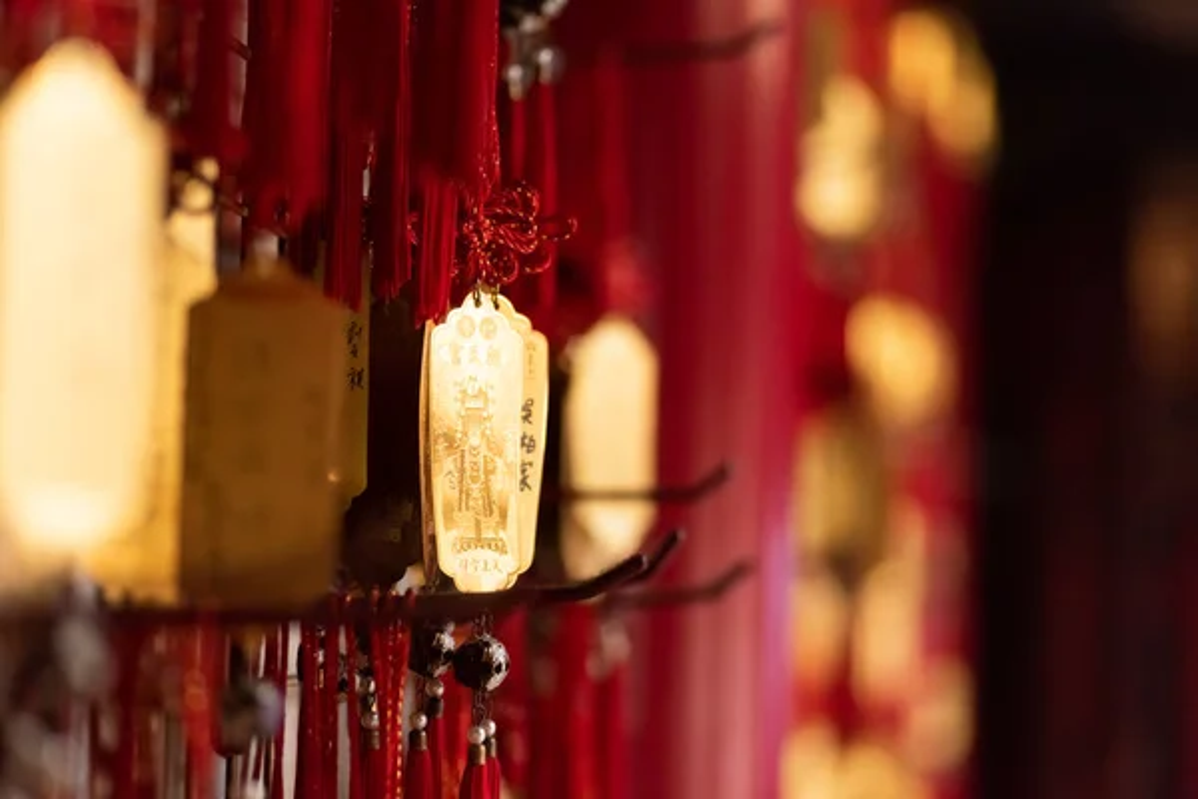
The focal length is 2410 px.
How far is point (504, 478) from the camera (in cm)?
52.0
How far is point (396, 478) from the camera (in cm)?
51.2
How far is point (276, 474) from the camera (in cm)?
47.8
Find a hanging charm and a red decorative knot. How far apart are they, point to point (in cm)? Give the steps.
Hanging charm: pixel (262, 444), depth ≈ 47.8 cm
Red decorative knot: pixel (508, 236), depth ≈ 53.0 cm
Gap in the image plane ≈ 6.5 cm
Depth gap = 53.0 − 47.8 = 5.2 cm
Straight-line distance = √(gap in the image plane² + depth gap²) = √(6.5² + 5.2²) = 8.3 cm
